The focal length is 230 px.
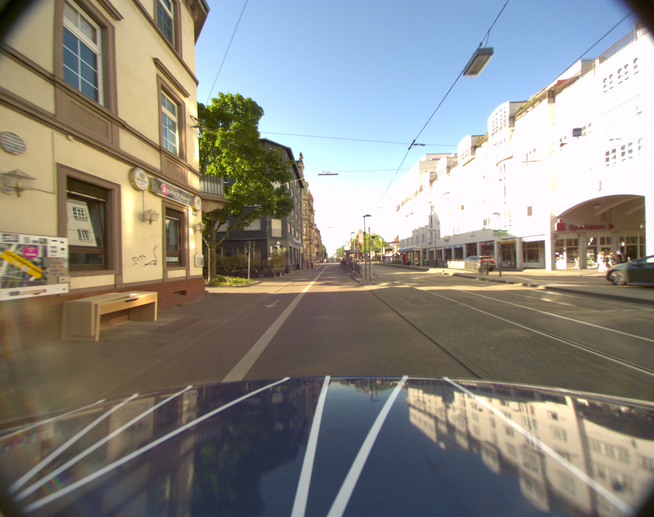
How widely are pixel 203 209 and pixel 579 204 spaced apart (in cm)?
2814

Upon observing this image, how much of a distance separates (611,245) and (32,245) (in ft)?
117

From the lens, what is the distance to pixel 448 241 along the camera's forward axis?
1553 inches

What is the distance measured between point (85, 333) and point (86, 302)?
101cm

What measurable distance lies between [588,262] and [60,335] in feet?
112

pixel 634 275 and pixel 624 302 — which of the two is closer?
pixel 624 302

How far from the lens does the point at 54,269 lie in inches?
160

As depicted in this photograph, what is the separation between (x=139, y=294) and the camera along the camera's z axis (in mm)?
6224

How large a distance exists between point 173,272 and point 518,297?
1309 cm

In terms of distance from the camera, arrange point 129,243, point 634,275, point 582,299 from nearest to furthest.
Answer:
point 129,243
point 582,299
point 634,275

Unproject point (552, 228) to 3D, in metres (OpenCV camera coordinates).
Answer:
(20.66, -2.98, 21.12)

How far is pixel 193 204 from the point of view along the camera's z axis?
8.69m

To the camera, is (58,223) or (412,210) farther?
(412,210)

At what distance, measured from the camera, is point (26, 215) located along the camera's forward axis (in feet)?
13.2

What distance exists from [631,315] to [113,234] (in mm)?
13803

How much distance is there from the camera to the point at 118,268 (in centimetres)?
573

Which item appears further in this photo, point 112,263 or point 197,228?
point 197,228

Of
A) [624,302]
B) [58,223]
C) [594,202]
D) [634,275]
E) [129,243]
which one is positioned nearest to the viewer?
[58,223]

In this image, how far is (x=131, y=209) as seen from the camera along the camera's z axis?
6.14m

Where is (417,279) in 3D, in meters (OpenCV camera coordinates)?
(6.85, 1.40, 17.55)

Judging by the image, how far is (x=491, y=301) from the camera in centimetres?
865

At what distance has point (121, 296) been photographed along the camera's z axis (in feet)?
18.8

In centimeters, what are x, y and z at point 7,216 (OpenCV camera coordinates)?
(-530, -74, 379)
